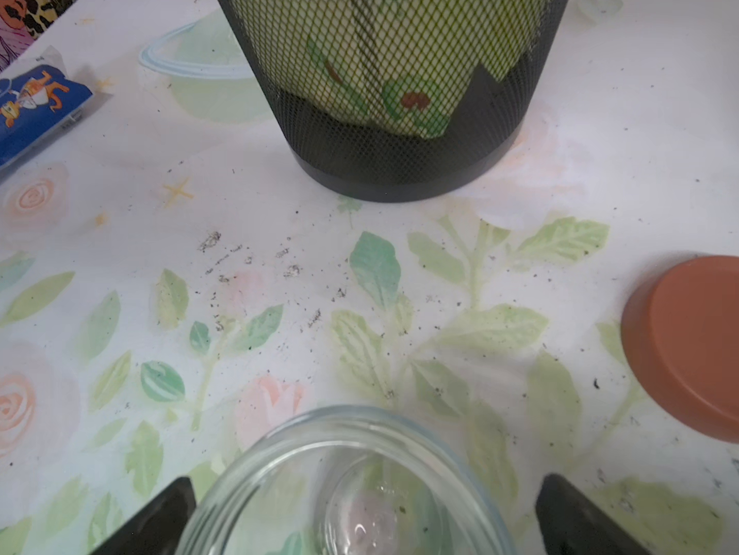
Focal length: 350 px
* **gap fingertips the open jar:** 8.2cm.
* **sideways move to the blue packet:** 30.8cm to the left.
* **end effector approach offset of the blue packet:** 25.7cm.
